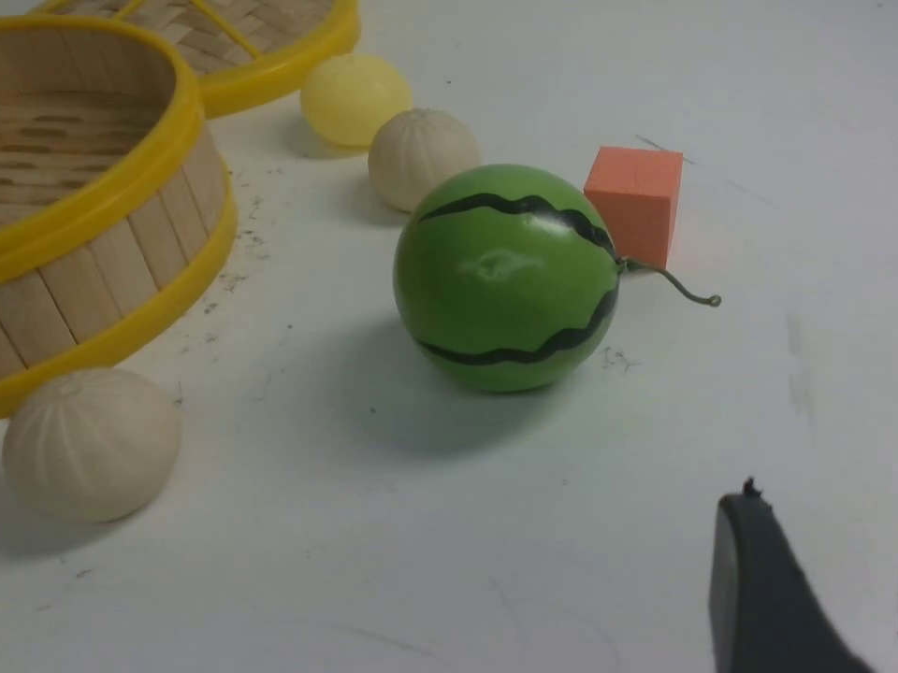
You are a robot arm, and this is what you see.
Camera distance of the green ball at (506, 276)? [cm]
24.7
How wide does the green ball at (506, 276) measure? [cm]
6.9
